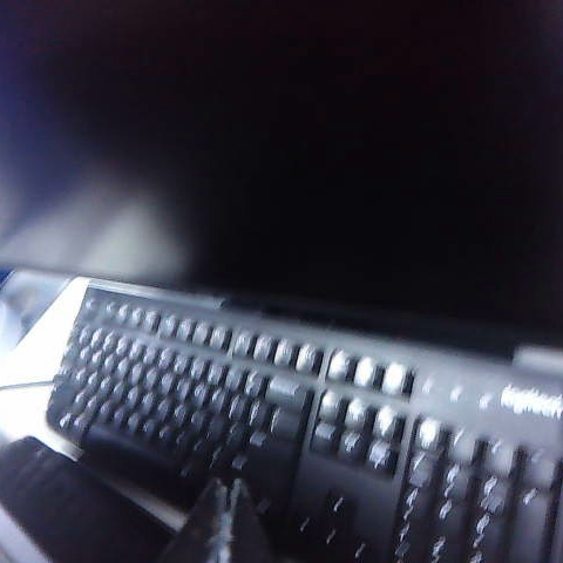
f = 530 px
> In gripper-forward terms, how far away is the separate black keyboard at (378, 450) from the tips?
The separate black keyboard at (378, 450): 16.2 cm.
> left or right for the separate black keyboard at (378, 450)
Pretty sure it's right.
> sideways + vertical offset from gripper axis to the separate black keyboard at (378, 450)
Move the gripper 6.7 cm right and 17.7 cm down.
